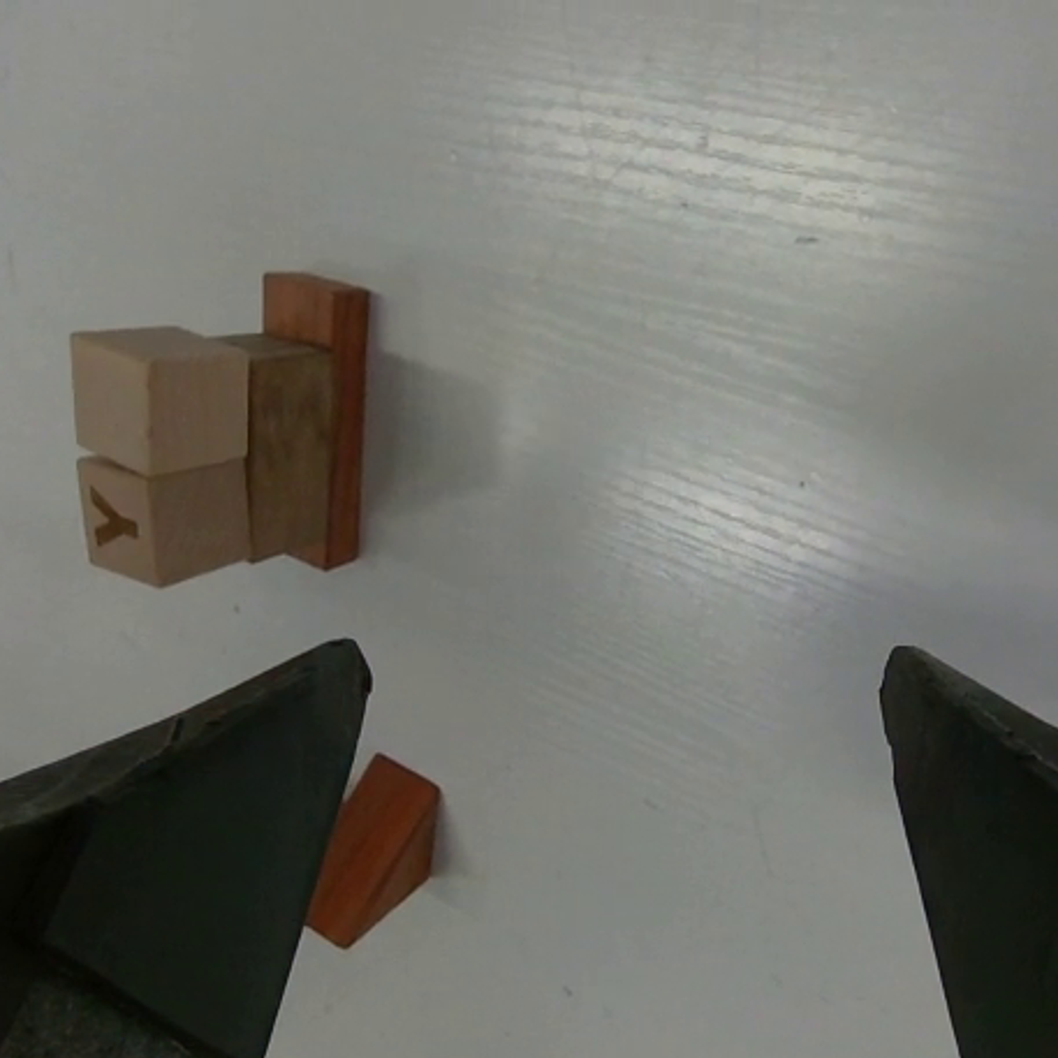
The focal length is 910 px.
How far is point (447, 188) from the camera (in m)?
0.249
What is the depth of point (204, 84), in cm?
27.9
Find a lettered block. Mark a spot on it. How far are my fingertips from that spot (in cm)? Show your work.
Where the fingertips would meet: at (620, 664), depth ≈ 14.9 cm
Lettered block: at (158, 531), depth ≈ 23.1 cm
Forward = object depth − fingertip depth = 23.1 − 14.9 = 8.2 cm
Right of the fingertips ≈ -12.1 cm
Down from the fingertips ≈ -2.3 cm
Distance = √(forward² + right² + down²) = √(8.2² + (-12.1)² + (-2.3)²) = 14.8 cm
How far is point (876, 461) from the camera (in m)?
0.214
